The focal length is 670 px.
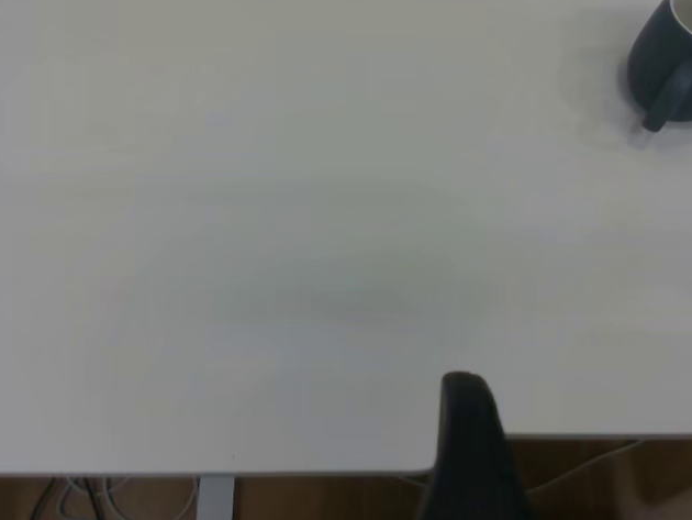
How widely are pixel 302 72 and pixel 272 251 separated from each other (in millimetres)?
174

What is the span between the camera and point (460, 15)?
0.62 metres

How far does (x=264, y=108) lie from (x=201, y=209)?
108 mm

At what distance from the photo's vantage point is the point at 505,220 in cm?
53.4

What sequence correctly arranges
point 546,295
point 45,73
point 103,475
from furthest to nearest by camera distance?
1. point 45,73
2. point 546,295
3. point 103,475

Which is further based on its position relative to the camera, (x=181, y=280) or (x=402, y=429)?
(x=181, y=280)

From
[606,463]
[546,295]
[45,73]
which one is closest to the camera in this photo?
[546,295]

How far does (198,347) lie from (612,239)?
1.074ft

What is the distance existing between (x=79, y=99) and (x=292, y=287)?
9.95 inches

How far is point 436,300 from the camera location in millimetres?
506

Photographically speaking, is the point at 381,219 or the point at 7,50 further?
the point at 7,50

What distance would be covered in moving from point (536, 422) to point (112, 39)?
480mm

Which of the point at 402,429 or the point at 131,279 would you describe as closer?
the point at 402,429

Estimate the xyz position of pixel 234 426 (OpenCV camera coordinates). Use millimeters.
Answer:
(-77, 115, 467)

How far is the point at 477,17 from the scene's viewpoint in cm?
61.9

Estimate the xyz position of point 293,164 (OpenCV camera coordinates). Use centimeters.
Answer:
(-4.3, -7.9, 55.4)

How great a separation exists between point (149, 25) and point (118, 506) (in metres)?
0.90

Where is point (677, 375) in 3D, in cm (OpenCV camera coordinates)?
(23.7, 8.3, 48.3)

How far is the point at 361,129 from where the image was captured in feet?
1.87

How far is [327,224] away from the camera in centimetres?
53.2

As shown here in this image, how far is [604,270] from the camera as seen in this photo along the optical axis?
516 millimetres

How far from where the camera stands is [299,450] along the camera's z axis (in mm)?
460

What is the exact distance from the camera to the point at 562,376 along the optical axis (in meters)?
0.48
